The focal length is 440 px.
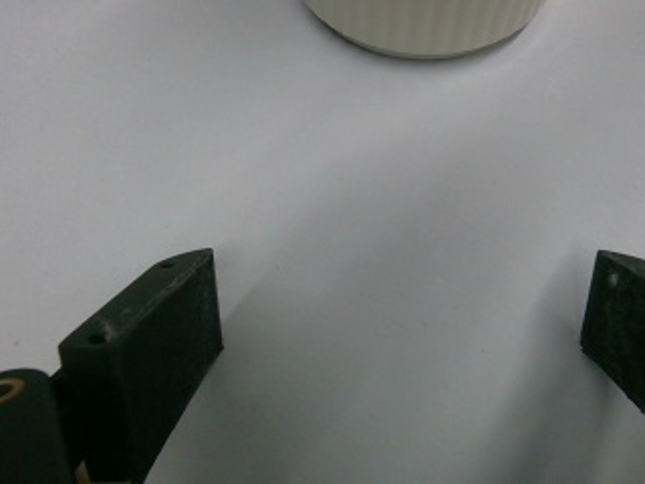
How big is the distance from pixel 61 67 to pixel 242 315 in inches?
4.00

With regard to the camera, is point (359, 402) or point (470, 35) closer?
point (359, 402)

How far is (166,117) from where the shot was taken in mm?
131

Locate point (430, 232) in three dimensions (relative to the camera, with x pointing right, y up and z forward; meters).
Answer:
(0.027, 0.002, 0.109)

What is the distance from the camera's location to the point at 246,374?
0.10 meters

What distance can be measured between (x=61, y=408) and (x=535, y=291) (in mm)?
94

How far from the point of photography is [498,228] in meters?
0.11

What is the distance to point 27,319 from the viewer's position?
0.358ft

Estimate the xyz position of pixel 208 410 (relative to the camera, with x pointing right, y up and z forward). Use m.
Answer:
(-0.024, -0.036, 0.097)

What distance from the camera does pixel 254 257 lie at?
11.0cm

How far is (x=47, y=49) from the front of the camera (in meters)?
0.15

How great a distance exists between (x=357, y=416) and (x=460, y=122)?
83mm

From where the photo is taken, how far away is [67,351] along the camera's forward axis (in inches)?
2.35

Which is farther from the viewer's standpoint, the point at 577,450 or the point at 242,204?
the point at 242,204

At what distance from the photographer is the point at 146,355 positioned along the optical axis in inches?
2.59

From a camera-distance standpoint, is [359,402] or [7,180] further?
[7,180]

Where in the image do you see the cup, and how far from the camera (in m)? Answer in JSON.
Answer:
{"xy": [424, 23], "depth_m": 0.115}

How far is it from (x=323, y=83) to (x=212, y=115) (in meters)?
0.03
